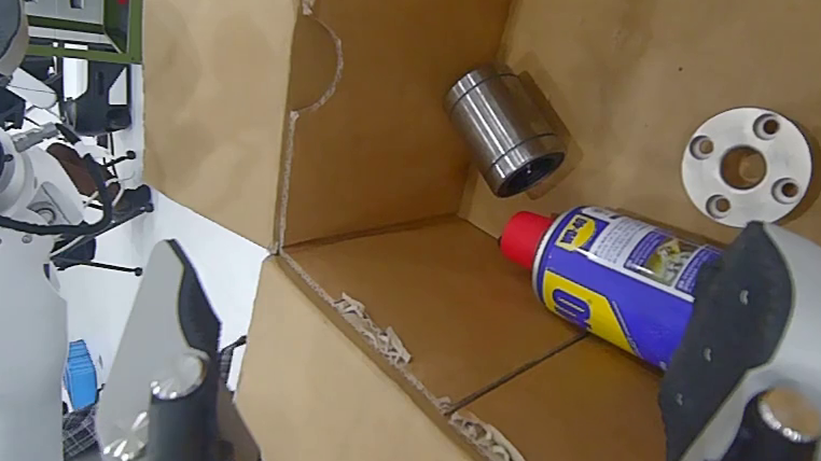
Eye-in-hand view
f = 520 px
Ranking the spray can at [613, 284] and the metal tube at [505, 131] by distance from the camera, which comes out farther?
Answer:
The metal tube.
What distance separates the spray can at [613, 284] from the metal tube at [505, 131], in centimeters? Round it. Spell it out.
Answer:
Twelve centimetres.
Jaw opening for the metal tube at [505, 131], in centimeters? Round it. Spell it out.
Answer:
Five centimetres.
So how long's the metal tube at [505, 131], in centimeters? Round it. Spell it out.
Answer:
Eight centimetres.
